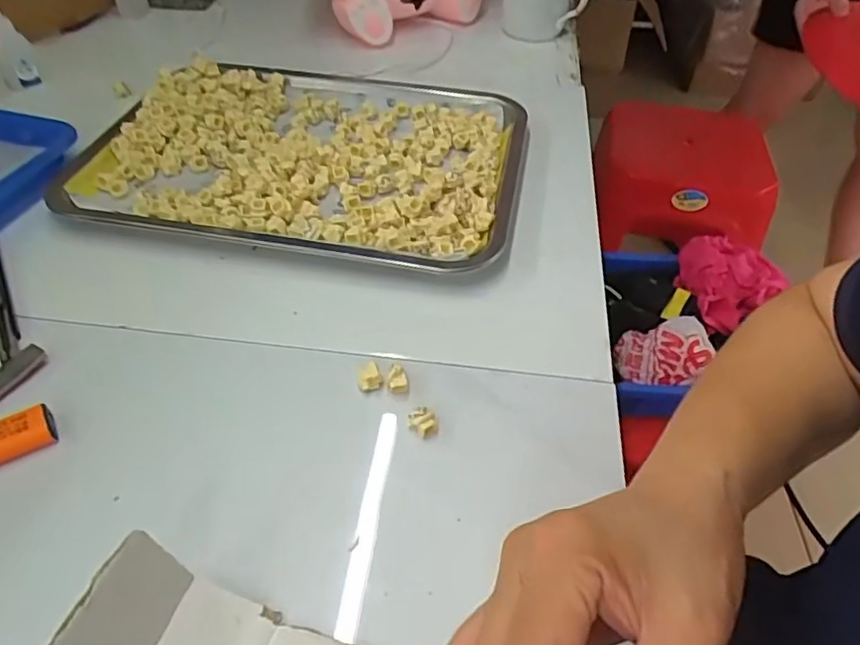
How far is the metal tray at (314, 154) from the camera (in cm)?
51.7
